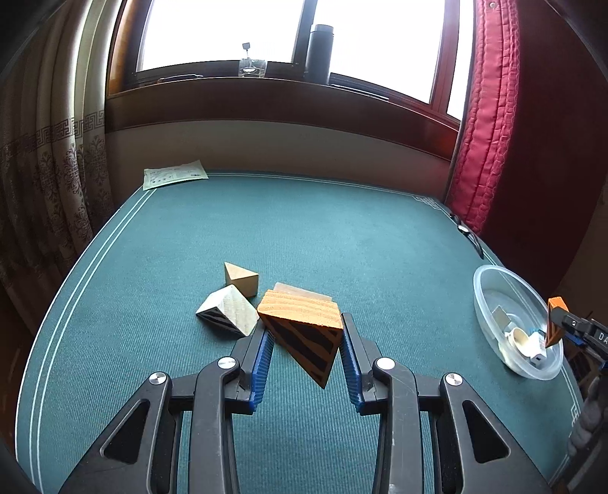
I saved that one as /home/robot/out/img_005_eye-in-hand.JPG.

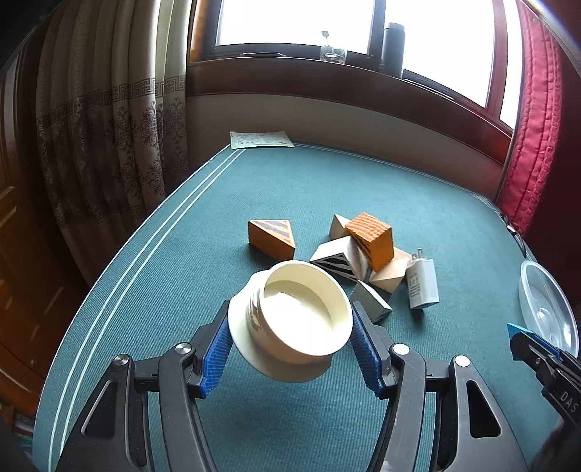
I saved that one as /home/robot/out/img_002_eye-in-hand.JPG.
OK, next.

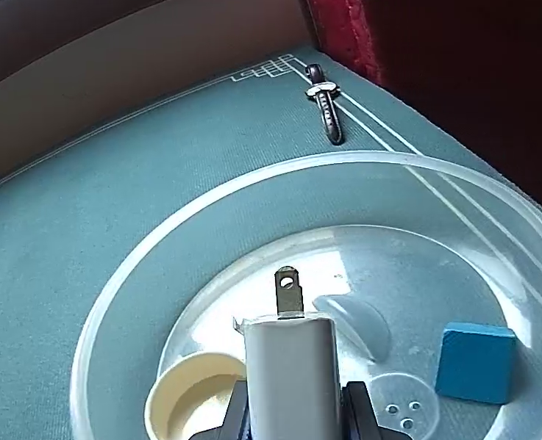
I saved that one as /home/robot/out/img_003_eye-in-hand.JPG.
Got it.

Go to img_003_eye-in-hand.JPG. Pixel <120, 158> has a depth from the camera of 46.4 centimetres.
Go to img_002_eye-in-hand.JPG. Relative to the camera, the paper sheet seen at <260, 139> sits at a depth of 49.7 centimetres.
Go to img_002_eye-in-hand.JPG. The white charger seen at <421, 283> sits 17.9 centimetres from the camera.
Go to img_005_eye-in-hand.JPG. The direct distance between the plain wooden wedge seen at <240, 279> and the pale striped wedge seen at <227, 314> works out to 3.9 centimetres.
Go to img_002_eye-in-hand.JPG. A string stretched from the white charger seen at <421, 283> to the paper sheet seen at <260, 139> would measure 47.4 centimetres.
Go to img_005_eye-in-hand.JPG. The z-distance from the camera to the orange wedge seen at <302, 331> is 10.1 centimetres.
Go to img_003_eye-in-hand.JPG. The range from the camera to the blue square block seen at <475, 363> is 16.0 centimetres.
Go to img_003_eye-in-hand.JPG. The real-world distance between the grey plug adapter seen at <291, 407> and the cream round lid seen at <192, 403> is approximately 9.4 centimetres.
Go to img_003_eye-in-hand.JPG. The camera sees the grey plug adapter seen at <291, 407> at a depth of 9.5 centimetres.
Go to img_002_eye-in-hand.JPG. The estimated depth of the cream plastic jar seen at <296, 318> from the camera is 10.7 centimetres.
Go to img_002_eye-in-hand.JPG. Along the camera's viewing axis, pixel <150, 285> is 18.1 centimetres out.
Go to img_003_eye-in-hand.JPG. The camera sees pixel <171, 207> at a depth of 34.8 centimetres.
